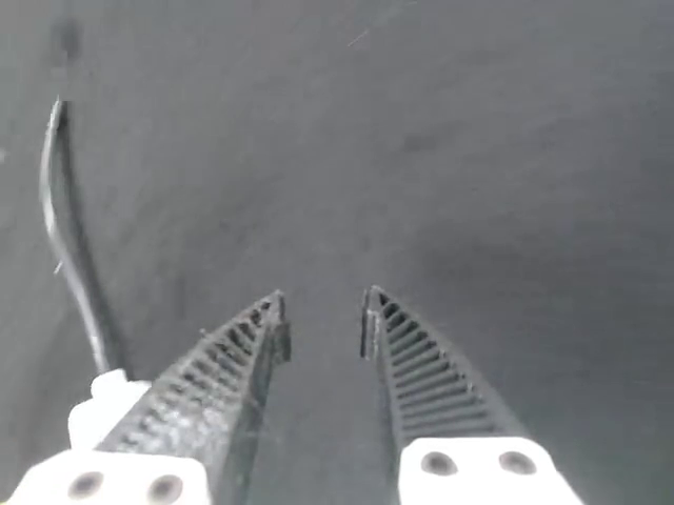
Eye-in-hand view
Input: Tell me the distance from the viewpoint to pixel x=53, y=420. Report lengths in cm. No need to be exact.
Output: 19
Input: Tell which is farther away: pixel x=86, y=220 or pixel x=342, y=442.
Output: pixel x=86, y=220
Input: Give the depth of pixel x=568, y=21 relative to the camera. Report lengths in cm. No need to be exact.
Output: 19
